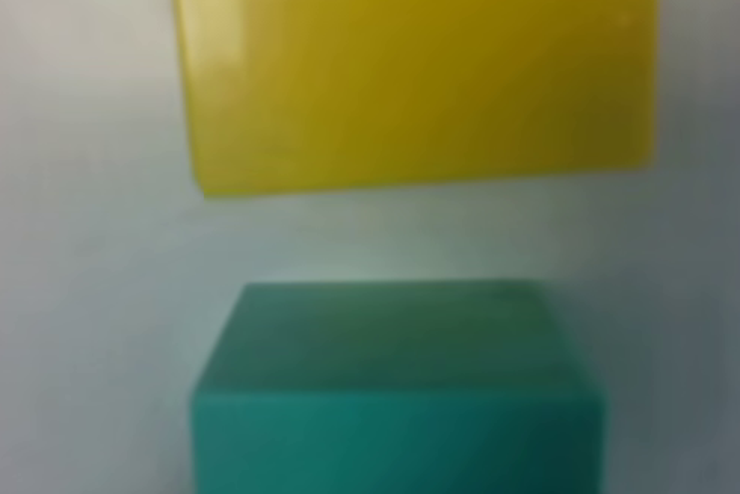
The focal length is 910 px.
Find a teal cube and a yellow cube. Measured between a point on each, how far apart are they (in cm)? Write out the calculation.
Teal cube: pixel (394, 461), depth: about 9.6 cm
Yellow cube: pixel (417, 68), depth: about 11.2 cm
Gap in the image plane: about 4.6 cm
Depth gap = 11.2 - 9.6 = 1.6 cm
Distance = sqrt(gap in the image plane^2 + depth gap^2) = sqrt(4.6^2 + 1.6^2) = 4.9 cm
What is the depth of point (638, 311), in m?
0.127
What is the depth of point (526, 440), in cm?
9.6
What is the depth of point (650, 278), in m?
0.126
